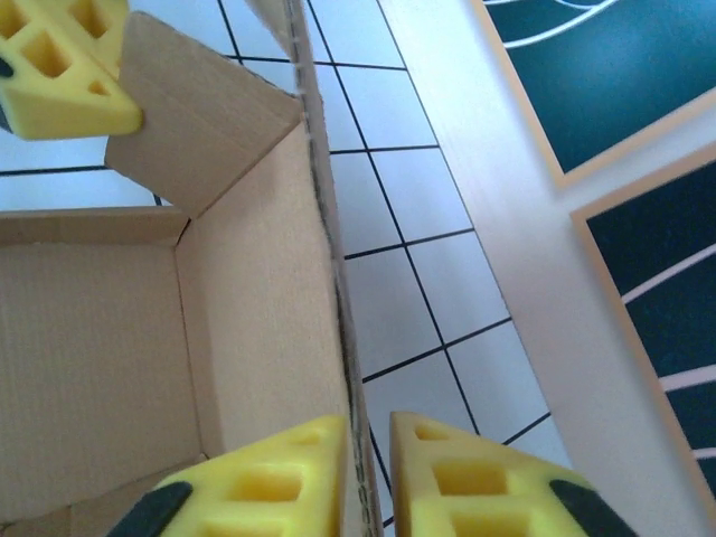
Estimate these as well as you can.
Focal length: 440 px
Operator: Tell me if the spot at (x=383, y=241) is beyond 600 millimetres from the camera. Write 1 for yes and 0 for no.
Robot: 0
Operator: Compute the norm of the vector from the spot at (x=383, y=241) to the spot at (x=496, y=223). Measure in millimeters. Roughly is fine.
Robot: Around 125 millimetres, point to point.
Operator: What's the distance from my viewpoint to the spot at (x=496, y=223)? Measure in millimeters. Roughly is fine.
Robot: Maybe 444 millimetres.
